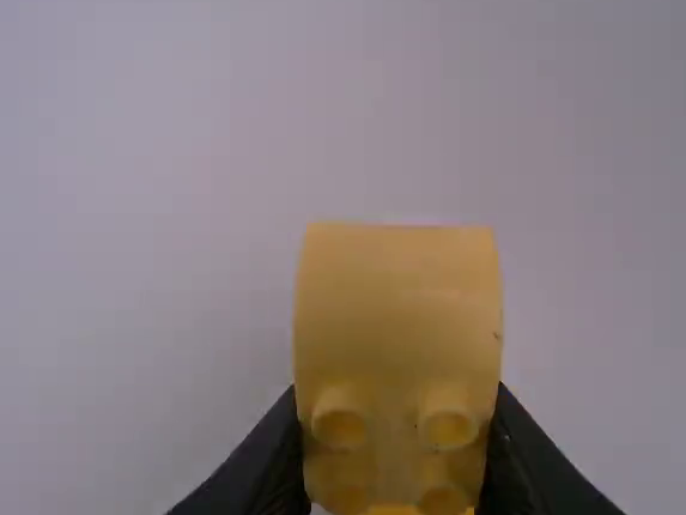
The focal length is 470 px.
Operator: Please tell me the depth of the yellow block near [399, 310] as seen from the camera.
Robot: approximately 7.6 centimeters
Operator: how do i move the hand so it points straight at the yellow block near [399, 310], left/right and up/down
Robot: right: 0.0 centimeters, up: 2.9 centimeters
